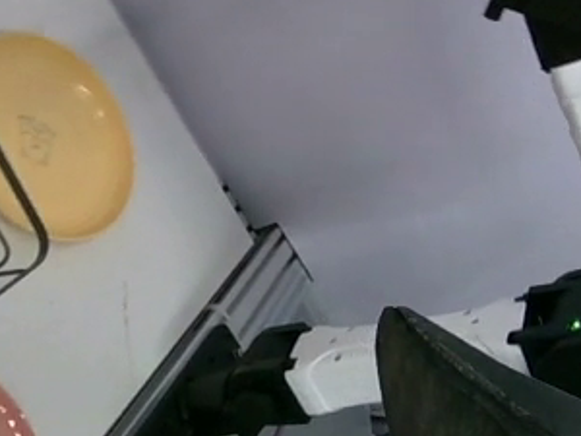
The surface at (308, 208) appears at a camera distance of 36.9 in.
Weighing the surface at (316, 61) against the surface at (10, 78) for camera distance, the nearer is the surface at (10, 78).
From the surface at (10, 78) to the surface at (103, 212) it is 5.9 in.
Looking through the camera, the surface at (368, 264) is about 37.3 in away.
